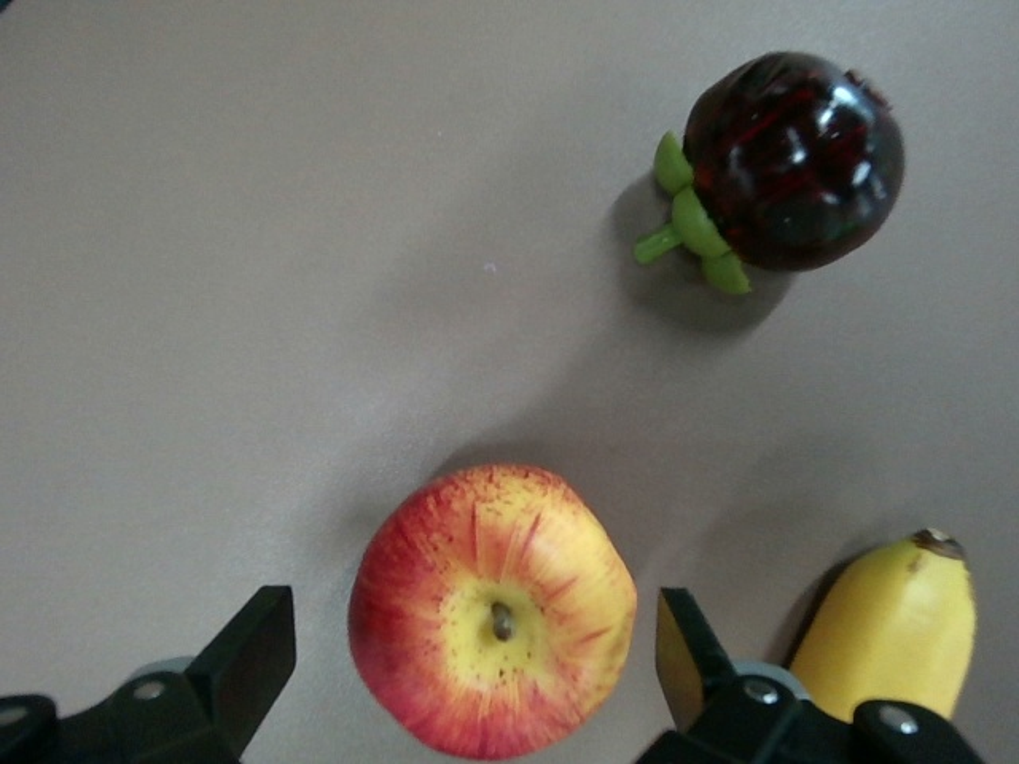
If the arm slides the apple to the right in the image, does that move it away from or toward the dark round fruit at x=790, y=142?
toward
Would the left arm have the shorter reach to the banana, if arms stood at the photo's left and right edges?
no
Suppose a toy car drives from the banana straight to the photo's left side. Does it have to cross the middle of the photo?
yes
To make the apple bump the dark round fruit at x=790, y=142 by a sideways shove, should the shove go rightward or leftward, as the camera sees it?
rightward
